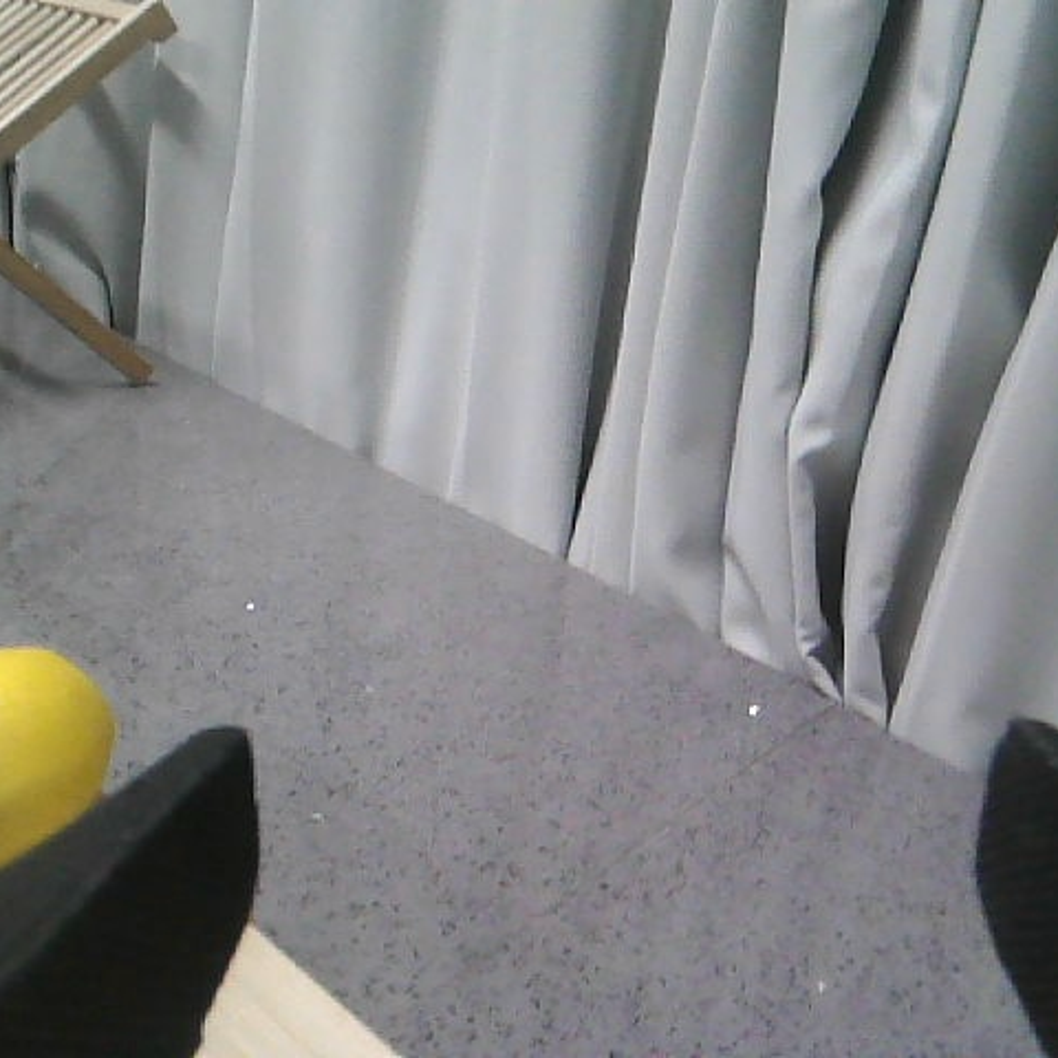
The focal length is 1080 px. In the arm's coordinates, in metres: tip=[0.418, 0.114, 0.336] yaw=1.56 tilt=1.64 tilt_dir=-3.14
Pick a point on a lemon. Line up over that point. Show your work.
Lemon: at (20, 726)
Where the gripper would land: below the picture
Offset right in the picture ≈ -0.164 m
Offset up in the picture ≈ 0.187 m
Picture right, in the arm's axes = (cos(yaw), sin(yaw)) = (cos(1.56), sin(1.56)) = (0.011, 1.000)
Picture up, in the arm's axes = (-sin(yaw), cos(yaw)) = (-1.000, 0.011)
Move = offset right · picture right + offset up · picture up = -0.164 · (0.011, 1.000) + 0.187 · (-1.000, 0.011) = (-0.189, -0.162) m
Goal = tip + move = (0.418, 0.114) + (-0.189, -0.162) = (0.229, -0.048) m
Length of the move = √((-0.189)² + (-0.162)²) = 0.249 m
Lined up to begin with (within 0.02 m)? 0.249 ≥ 0.02, so no
